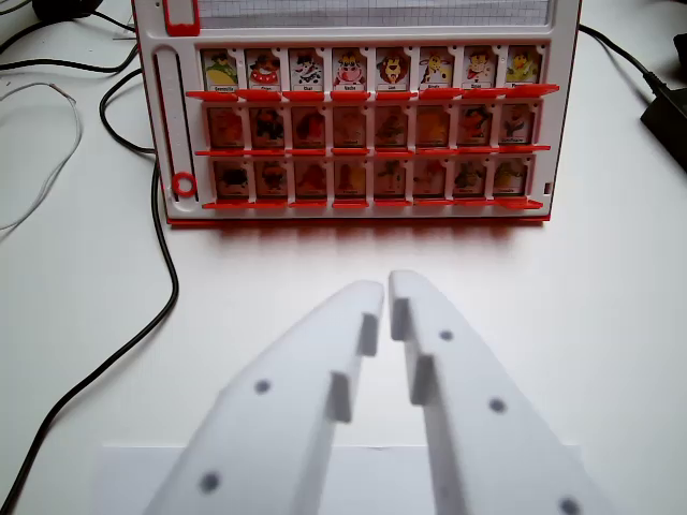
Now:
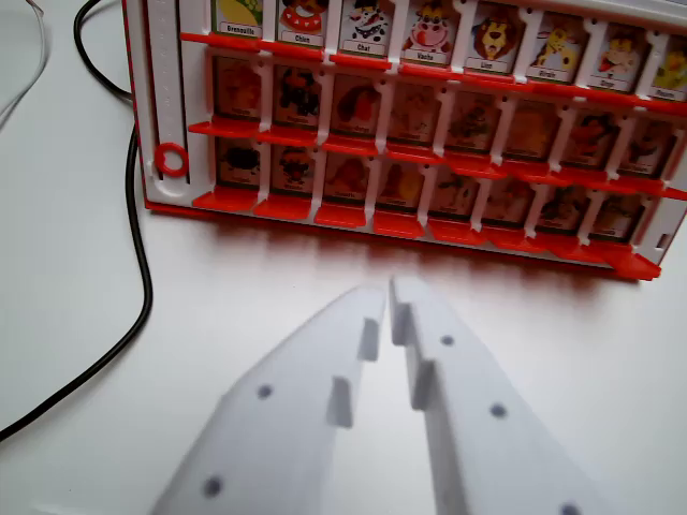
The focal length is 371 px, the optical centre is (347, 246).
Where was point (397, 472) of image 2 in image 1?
[376, 381]
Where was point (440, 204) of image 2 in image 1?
[382, 188]
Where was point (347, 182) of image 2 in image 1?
[312, 183]
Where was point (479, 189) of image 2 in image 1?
[406, 172]
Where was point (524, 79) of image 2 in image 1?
[417, 91]
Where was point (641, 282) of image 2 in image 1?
[543, 224]
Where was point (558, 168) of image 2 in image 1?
[455, 147]
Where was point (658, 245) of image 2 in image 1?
[545, 192]
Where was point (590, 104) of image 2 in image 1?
[466, 100]
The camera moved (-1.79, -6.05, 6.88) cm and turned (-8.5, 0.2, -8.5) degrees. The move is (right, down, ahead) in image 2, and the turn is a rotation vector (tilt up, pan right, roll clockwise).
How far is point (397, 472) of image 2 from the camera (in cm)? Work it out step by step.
Match in image 1: (376, 381)
Lens distortion: small
Without the rotation = (376, 381) rotated by (8.5, -0.2, 8.5) degrees = (358, 324)
Shift in y = 324 - 472 = -148 px
Pixels from centre = 324 - 246 = 78 px
Depth = (focal length · move down - pixels from centre · move ahead) / shift = (371 · (-6.05) - 78 · 6.88) / (-148) = (-2244.55 - 536.64) / (-148) = -2781.19 / (-148) = 18.8 cm
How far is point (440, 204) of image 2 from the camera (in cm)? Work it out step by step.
Match in image 1: (382, 188)
Lens distortion: small
Without the rotation = (382, 188) rotated by (8.5, -0.2, 8.5) degrees = (395, 136)
Shift in y = 136 - 204 = -68 px
Pixels from centre = 136 - 246 = -110 px
Depth = (focal length · move down - pixels from centre · move ahead) / shift = (371 · (-6.05) - (-110) · 6.88) / (-68) = (-2244.55 - (-756.8)) / (-68) = -1487.75 / (-68) = 21.9 cm
